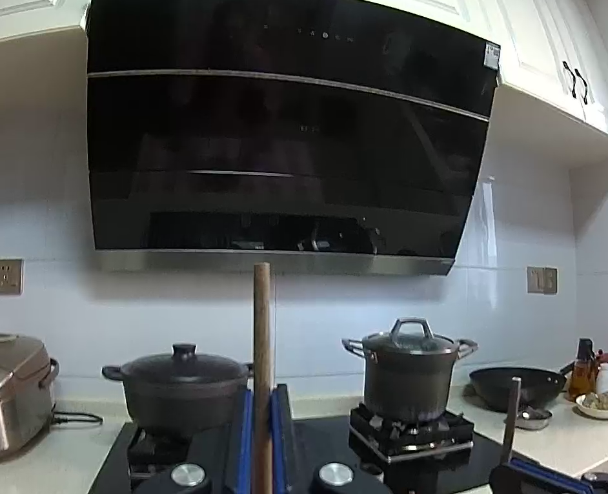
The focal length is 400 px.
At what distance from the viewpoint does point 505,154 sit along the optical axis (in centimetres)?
129.0

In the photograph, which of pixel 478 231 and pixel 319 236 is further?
pixel 478 231

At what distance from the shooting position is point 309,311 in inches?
41.02

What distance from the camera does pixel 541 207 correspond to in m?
1.316

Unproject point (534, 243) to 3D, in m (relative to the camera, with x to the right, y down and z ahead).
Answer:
(0.840, -0.037, 1.286)

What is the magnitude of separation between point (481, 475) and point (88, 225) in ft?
3.435

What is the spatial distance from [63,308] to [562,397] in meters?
1.473

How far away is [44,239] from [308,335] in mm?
748

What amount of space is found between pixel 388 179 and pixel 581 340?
78.5 centimetres

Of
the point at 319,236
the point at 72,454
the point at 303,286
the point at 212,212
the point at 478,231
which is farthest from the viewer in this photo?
the point at 478,231

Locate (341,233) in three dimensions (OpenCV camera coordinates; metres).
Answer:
(0.087, -0.033, 0.936)

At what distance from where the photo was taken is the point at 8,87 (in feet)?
2.407

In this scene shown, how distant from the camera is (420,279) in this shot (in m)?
1.141

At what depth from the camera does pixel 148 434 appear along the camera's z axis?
604 mm

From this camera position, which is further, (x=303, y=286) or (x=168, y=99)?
(x=303, y=286)

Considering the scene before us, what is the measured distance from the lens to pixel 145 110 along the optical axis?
2.352 ft

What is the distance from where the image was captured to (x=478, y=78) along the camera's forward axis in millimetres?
839
